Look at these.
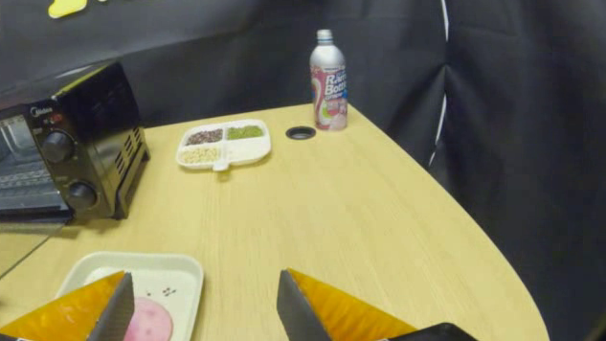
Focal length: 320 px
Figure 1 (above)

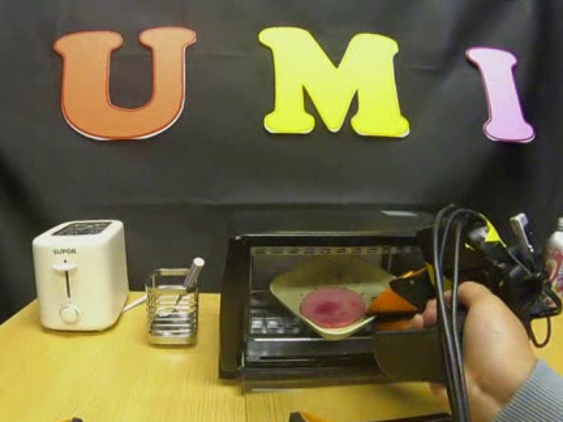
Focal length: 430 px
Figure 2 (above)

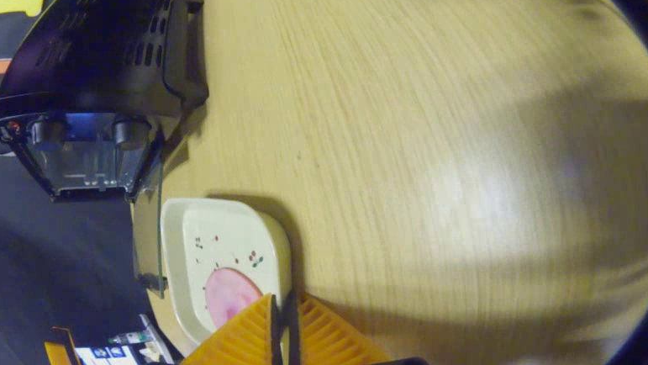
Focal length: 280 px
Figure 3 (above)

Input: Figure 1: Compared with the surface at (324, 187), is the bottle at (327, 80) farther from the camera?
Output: Yes
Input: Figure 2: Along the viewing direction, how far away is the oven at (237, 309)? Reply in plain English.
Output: It's about 42 cm away.
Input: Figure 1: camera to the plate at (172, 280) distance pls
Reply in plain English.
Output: It's roughly 27 cm from the lens.
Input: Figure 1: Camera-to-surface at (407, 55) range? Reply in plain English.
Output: Approximately 80 cm.
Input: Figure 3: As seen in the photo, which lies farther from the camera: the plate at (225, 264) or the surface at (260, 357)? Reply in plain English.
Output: The plate at (225, 264), I'd say.
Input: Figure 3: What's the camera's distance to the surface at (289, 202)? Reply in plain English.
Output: The surface at (289, 202) sits about 14 cm away.
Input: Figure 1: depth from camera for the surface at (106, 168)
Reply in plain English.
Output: I'd say 32 cm.
